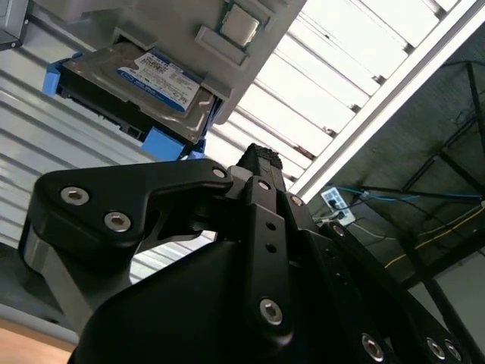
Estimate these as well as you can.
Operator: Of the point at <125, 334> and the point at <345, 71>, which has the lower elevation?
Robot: point at <345, 71>
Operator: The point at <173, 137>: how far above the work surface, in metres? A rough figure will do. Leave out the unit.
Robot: 0.16
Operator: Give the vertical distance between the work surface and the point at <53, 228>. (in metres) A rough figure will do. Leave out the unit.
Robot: 0.30
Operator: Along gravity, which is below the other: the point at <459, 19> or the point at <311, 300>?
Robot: point at <459, 19>
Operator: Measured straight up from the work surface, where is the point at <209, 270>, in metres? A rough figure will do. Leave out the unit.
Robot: 0.30
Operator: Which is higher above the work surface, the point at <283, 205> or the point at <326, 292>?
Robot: point at <326, 292>
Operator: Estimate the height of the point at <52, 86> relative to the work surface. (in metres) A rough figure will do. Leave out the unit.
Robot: 0.17
